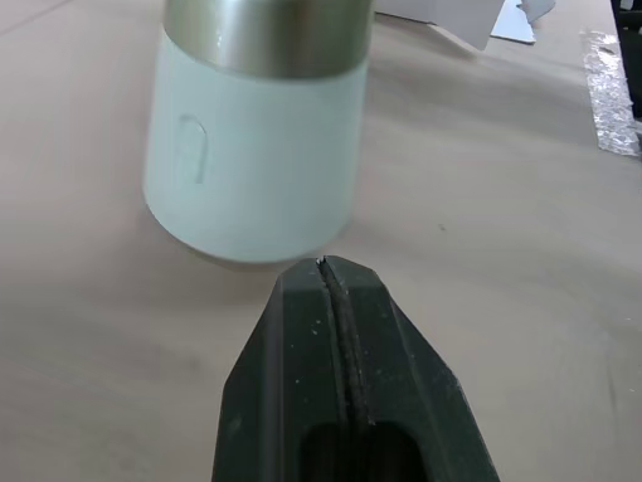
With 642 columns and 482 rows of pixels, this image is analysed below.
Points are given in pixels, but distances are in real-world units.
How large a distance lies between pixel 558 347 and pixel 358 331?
0.521 feet

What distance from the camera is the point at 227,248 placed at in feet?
0.621

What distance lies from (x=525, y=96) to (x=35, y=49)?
0.316 metres

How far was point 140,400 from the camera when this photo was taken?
0.504ft

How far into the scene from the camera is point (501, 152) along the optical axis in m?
0.288

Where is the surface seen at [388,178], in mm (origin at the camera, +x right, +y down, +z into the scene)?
(34, -32, 253)

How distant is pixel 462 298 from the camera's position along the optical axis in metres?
0.206

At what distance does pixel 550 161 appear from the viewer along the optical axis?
291mm

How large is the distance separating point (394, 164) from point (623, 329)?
0.127m

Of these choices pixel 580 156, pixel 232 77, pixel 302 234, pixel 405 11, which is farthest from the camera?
pixel 405 11

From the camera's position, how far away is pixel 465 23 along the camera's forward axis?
0.378 meters

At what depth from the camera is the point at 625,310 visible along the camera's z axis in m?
0.218

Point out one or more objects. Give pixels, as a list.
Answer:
- brushed metal band (270, 24)

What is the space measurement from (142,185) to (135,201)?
0.43 inches

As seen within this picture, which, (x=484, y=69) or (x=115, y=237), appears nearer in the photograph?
(x=115, y=237)

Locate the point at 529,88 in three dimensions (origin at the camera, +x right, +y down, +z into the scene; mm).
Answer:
(144, -106, 350)

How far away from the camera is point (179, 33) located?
5.83 inches

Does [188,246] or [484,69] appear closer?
[188,246]
